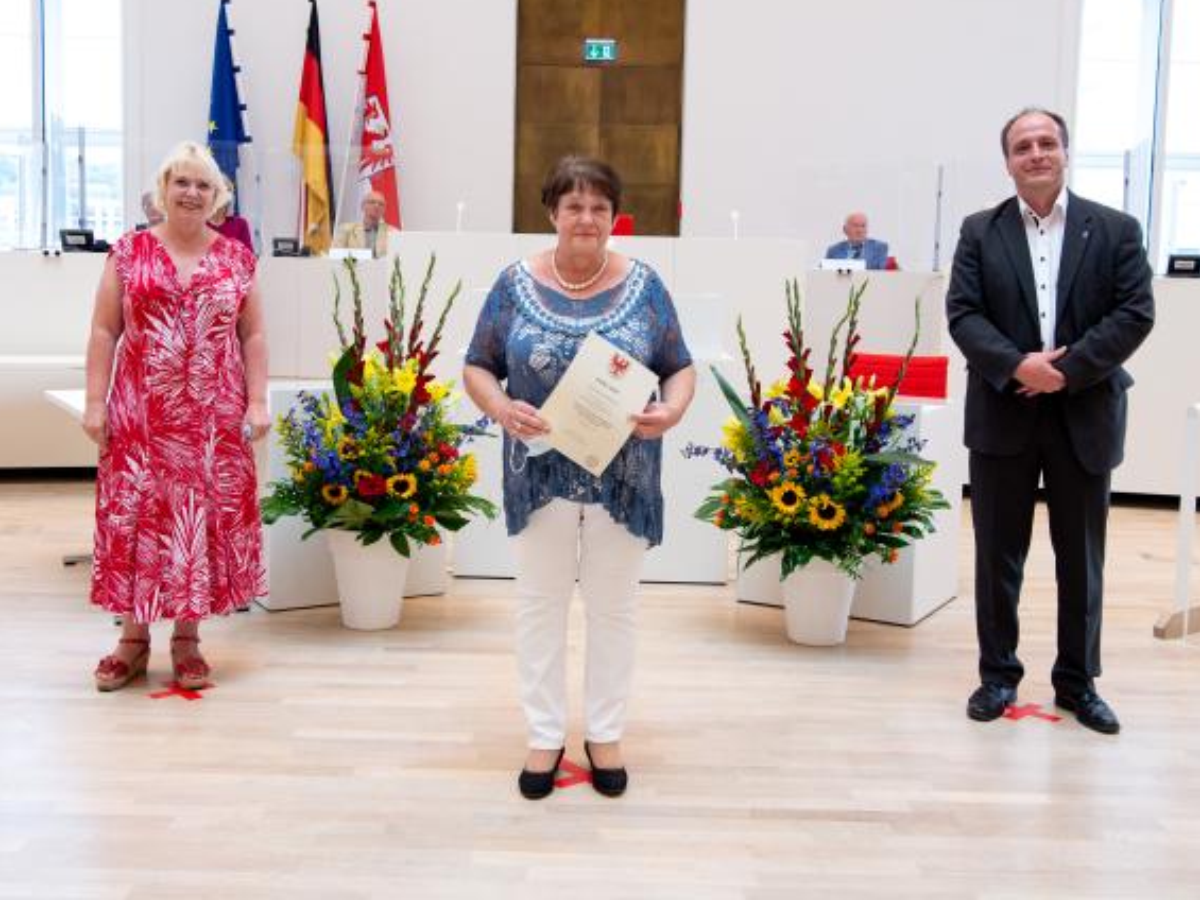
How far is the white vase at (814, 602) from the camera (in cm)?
401.2
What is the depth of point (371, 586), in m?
4.047
